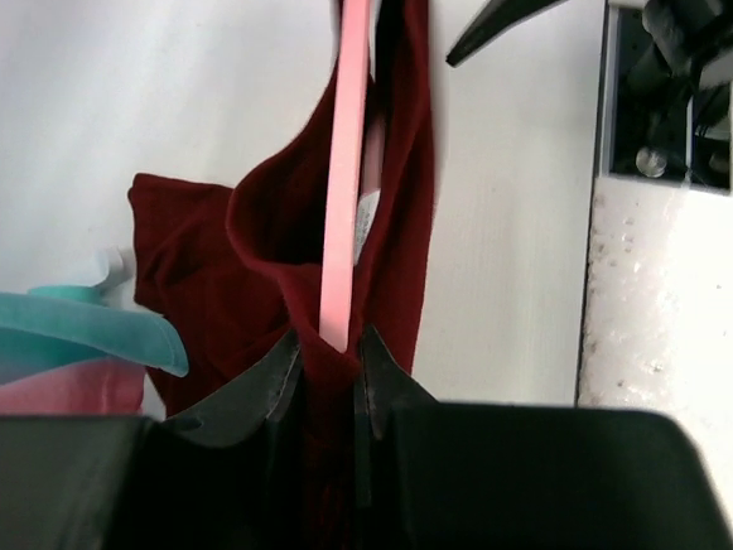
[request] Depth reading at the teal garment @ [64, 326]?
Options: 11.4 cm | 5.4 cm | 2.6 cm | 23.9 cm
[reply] 23.9 cm
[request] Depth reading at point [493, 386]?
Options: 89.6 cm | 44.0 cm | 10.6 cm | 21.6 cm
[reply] 44.0 cm
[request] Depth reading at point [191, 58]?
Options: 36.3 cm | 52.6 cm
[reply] 52.6 cm
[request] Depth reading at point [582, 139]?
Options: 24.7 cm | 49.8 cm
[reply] 49.8 cm
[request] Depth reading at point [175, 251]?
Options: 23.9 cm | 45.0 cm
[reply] 45.0 cm
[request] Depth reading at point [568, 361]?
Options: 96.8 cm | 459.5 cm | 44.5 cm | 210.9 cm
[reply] 44.5 cm
